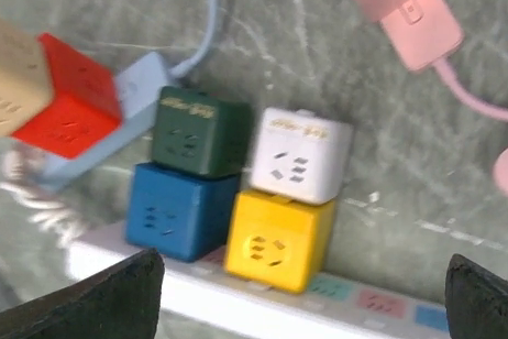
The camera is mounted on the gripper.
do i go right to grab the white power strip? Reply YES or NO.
YES

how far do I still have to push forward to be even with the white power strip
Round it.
about 5 cm

